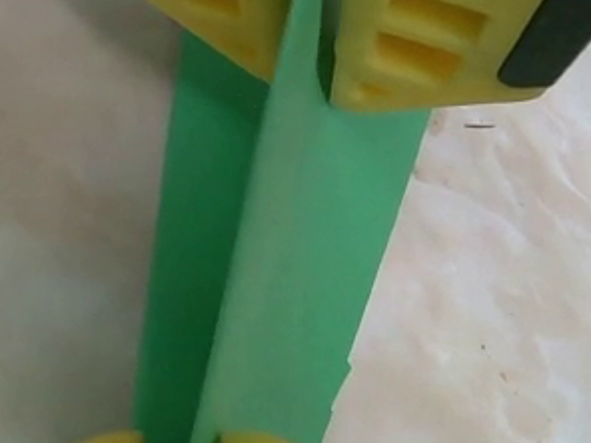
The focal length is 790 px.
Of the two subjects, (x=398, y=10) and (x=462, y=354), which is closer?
(x=398, y=10)

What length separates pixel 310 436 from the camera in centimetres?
13.9

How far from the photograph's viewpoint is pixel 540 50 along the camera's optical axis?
0.278 feet

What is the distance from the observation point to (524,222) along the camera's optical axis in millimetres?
204

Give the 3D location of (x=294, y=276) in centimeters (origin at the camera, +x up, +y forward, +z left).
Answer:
(-0.8, 12.1, 0.0)

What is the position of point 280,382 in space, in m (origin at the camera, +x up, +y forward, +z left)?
(-0.024, 0.119, 0.003)

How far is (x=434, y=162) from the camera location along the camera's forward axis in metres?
0.191

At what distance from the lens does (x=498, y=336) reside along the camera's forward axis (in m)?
0.184

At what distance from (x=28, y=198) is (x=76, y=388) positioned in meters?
0.032

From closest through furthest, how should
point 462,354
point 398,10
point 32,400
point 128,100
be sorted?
point 398,10, point 32,400, point 128,100, point 462,354

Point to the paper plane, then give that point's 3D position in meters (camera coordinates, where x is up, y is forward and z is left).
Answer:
(288,244), at (-0.003, 0.115, 0.001)

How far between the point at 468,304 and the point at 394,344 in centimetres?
2.6

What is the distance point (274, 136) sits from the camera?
0.103m

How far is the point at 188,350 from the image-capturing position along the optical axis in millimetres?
133

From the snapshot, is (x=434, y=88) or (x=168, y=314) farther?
(x=168, y=314)

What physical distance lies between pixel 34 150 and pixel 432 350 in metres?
0.091

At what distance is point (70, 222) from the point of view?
0.425 feet

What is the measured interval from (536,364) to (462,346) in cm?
2.3
